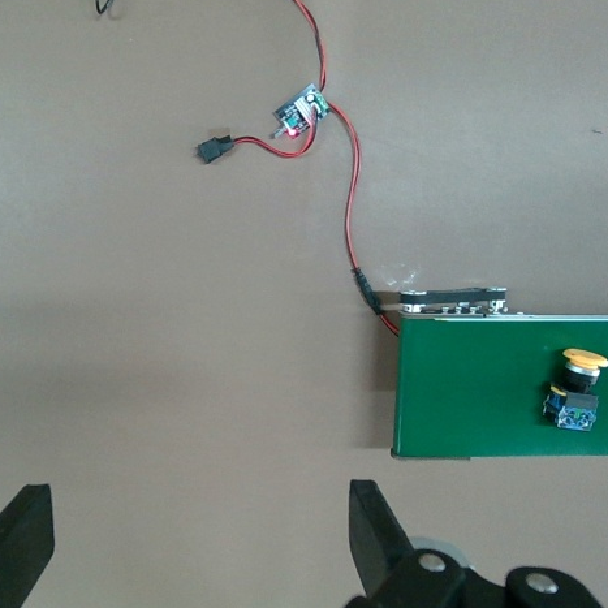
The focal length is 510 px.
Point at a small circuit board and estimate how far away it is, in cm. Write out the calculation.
Position in the image: (307, 106)
Opposite edges: (274, 133), (323, 96)
Span in the image = sqrt((323 - 274)**2 + (133 - 96)**2) = 61 px
Actual span ~ 6.3 cm
Depth = focal length * actual span / span in the image = 510 * 6.3 / 61 = 52.7 cm
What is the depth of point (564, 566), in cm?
63.0
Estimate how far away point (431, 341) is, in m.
0.513
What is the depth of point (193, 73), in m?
0.534
